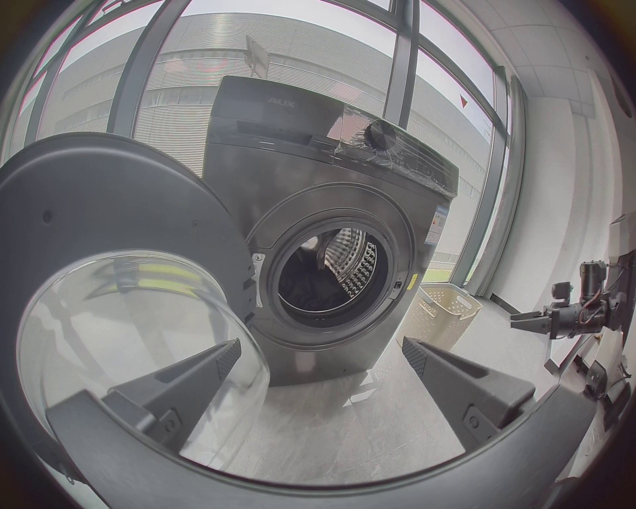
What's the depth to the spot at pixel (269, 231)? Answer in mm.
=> Approx. 299 mm
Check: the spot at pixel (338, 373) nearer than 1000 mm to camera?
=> Yes
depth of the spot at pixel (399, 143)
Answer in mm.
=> Approx. 289 mm
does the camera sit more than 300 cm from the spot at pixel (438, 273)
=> No
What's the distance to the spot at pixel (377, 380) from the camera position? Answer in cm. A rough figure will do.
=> Approx. 61 cm
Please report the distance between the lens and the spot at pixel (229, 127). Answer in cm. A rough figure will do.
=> Approx. 21 cm
